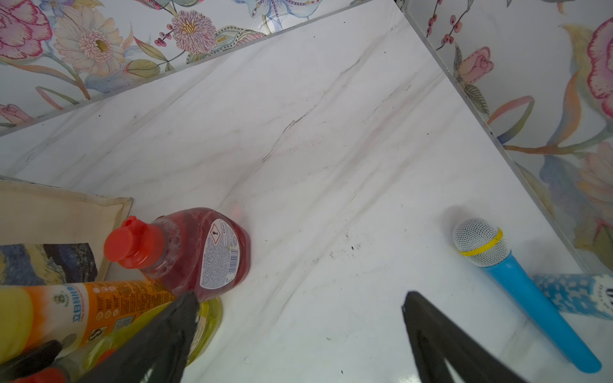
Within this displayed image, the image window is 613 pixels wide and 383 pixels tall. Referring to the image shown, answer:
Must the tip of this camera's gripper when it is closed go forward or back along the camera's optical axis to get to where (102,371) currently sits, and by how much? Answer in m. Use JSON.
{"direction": "back", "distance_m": 0.037}

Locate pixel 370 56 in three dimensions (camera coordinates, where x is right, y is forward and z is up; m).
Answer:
(0.141, 0.420, 0.233)

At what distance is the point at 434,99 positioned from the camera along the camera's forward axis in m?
0.374

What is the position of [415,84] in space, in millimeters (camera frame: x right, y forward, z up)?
(211, 388, 168)

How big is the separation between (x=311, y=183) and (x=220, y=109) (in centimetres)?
23.4

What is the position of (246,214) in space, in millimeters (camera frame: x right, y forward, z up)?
(-85, 350, -47)

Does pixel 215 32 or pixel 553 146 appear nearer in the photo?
pixel 553 146

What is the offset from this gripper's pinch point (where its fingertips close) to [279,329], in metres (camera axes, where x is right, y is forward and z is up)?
(-0.027, 0.197, -0.135)

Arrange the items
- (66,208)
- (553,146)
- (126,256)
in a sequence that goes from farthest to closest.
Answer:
(553,146)
(66,208)
(126,256)

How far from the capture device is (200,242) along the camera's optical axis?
0.198 meters

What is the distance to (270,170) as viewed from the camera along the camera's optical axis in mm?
369

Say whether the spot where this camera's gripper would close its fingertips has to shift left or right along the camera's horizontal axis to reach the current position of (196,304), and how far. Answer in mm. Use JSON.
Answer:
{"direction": "left", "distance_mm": 47}

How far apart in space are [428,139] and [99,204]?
0.534 m

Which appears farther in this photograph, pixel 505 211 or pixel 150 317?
pixel 505 211

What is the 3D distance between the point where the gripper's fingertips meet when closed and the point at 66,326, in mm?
203

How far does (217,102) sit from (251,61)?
113mm

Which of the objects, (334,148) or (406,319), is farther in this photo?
(334,148)

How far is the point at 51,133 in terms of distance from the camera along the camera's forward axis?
463 millimetres

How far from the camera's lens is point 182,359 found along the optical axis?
86 millimetres

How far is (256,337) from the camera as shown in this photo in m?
0.292

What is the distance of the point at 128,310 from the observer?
22.2 centimetres

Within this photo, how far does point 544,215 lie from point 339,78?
368 millimetres

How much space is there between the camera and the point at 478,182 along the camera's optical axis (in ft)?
1.053

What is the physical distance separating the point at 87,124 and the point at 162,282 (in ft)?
1.588

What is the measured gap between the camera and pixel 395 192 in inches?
13.03

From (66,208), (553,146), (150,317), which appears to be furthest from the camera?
(553,146)

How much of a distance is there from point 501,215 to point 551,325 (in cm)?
12.3
